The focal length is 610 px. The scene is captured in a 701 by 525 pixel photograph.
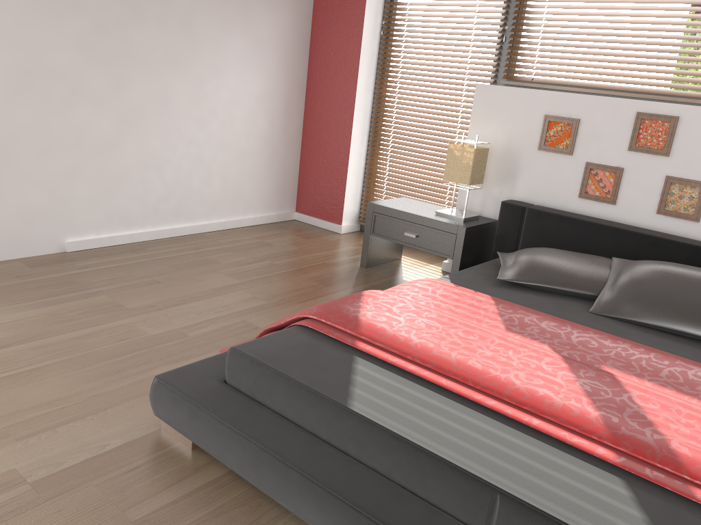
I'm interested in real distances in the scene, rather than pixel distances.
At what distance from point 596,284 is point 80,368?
2167mm

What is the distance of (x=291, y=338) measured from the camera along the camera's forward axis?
1.99 meters

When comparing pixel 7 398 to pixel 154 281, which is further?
pixel 154 281

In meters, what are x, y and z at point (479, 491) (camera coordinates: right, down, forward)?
(0.29, 0.52, 1.37)

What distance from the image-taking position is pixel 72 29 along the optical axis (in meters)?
3.23

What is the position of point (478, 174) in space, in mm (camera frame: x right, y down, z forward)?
(743, -512, 3533)

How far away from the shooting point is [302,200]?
4.89 metres

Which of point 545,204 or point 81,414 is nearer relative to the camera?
point 81,414

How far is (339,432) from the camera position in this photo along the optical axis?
1621 millimetres

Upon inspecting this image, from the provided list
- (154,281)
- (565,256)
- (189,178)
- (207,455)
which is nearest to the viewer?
(207,455)

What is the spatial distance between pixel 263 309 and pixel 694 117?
2.32m

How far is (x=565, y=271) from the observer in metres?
2.76

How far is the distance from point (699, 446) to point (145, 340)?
2.02m

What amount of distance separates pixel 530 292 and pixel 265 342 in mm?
1360

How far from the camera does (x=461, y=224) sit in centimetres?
344

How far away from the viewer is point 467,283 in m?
2.77

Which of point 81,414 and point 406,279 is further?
point 406,279

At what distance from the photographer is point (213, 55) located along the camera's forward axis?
3.96 m

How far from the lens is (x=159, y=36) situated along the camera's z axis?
3631mm

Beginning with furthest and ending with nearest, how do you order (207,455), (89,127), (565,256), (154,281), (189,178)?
(189,178) > (89,127) > (154,281) > (565,256) > (207,455)

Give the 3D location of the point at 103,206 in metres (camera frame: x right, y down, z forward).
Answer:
(-1.48, -0.33, 3.65)

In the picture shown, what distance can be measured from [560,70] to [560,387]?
249 cm

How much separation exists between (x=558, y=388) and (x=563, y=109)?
2128 millimetres
